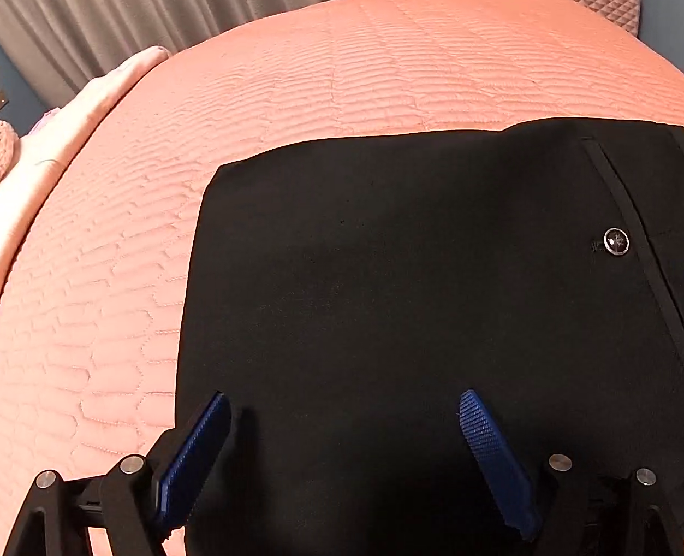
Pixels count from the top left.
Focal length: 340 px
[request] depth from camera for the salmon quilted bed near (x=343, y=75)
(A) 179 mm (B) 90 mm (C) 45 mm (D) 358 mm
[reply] D
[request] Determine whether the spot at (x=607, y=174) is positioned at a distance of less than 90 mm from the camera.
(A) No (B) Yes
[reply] A
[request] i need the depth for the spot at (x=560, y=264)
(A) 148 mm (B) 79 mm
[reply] A
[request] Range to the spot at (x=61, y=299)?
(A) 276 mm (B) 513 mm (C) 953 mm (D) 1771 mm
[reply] A
